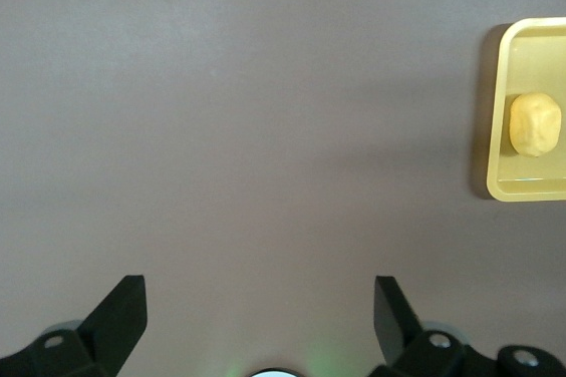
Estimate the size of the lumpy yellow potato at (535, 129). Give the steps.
True size ≈ 8.7 cm
Edge pixels: (535, 93), (535, 155)
Size in the image = 155 - 93 = 62 px
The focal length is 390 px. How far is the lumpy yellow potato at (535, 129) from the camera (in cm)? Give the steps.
Depth = focal length * true size / size in the image = 390 * 8.7 / 62 = 54.7 cm
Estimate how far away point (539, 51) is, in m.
0.548
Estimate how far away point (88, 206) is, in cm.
60.3
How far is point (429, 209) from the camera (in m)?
0.602
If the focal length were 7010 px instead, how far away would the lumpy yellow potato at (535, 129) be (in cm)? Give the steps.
Depth = focal length * true size / size in the image = 7010 * 8.7 / 62 = 983.7 cm
